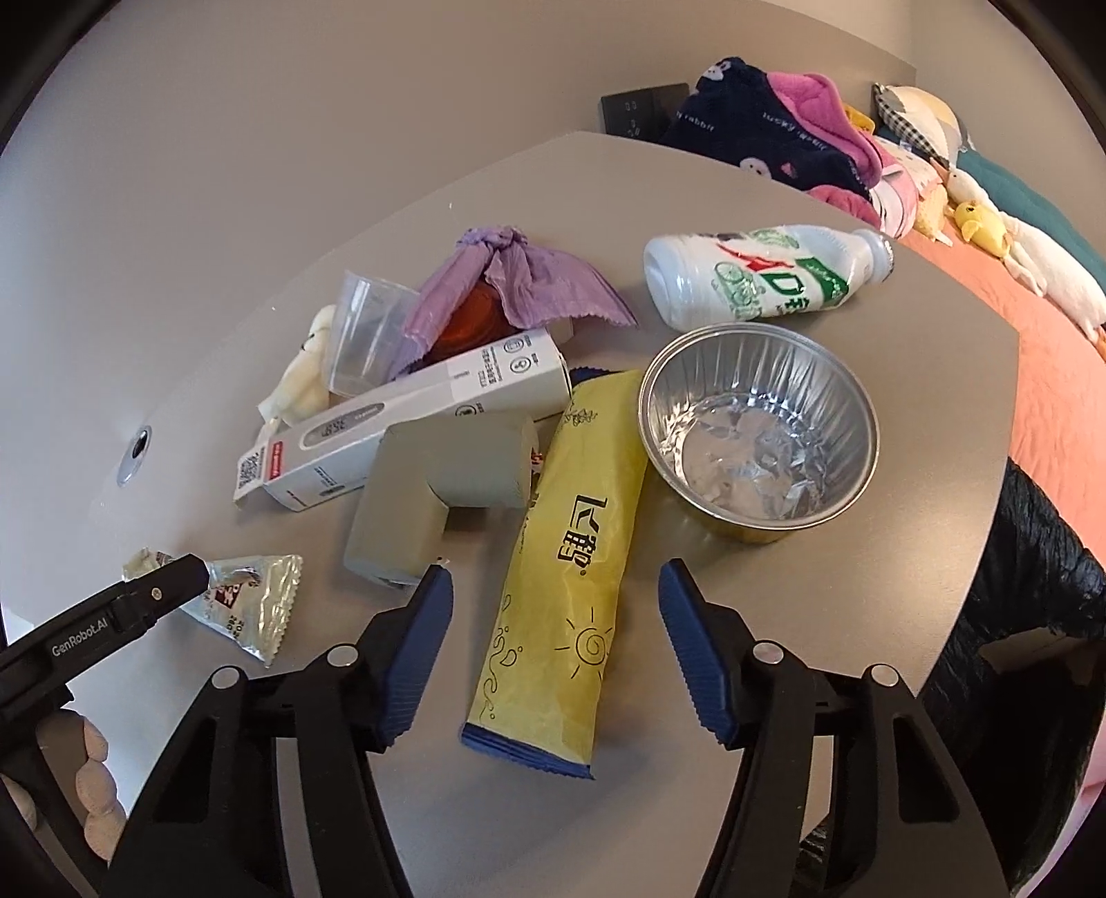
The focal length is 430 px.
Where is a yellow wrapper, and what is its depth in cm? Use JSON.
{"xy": [539, 684], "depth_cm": 10.9}
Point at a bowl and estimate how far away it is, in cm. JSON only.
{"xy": [754, 422], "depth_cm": 15.7}
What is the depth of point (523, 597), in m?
0.123
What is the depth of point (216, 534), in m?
0.180
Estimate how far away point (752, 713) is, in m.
0.062
